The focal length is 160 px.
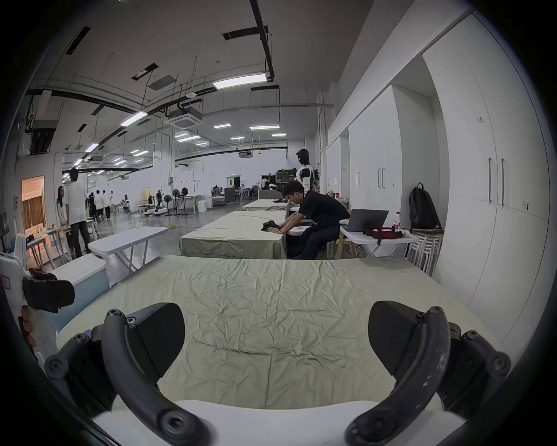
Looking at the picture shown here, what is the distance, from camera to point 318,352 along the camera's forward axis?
0.42 m

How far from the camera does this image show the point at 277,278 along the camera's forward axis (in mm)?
900

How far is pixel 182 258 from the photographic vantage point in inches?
43.58

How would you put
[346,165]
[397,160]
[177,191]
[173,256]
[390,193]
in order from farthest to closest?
[177,191] > [346,165] > [390,193] > [397,160] > [173,256]

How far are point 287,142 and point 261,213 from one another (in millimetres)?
5768

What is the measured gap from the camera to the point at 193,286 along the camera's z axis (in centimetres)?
77.9

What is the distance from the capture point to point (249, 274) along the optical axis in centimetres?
93.8

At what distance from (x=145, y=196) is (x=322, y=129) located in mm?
9028

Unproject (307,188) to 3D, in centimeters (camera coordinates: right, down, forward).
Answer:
(41.7, -51.6, 231.7)

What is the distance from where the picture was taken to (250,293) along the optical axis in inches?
29.79

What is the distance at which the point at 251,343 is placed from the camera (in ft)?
1.55

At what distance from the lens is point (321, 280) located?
33.76 inches

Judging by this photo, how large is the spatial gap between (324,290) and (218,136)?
8.60 meters

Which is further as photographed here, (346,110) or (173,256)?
(346,110)

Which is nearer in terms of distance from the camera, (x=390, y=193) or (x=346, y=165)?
(x=390, y=193)

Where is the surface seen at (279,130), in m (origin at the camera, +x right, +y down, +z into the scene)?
(0.036, -4.515, 7.137)

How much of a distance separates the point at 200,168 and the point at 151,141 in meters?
3.36

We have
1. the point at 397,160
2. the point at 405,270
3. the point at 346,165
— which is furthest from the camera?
the point at 346,165

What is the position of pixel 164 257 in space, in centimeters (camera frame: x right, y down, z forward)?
(-92.0, 26.7, 109.7)

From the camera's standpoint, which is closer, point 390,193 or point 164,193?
point 390,193

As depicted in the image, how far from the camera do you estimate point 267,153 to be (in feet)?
23.74

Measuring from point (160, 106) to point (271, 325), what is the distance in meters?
5.70

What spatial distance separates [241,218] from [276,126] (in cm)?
491.7
